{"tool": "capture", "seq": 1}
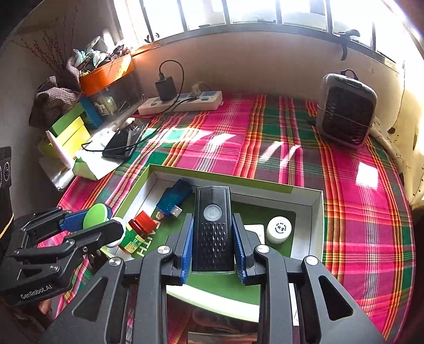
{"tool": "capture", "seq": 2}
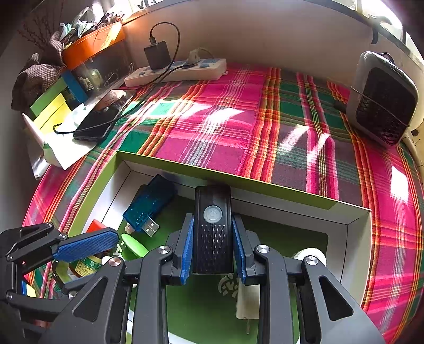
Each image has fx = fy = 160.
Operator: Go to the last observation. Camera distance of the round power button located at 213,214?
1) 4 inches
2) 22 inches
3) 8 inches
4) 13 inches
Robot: 1
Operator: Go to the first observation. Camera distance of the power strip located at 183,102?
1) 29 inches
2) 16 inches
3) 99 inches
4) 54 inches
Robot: 2
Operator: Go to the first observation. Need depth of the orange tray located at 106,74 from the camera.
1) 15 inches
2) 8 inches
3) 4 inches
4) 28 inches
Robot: 1
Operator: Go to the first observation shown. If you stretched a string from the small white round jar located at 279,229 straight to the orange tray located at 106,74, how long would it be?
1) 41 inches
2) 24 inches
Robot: 2
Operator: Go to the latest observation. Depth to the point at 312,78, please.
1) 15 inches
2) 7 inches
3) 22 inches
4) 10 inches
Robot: 4
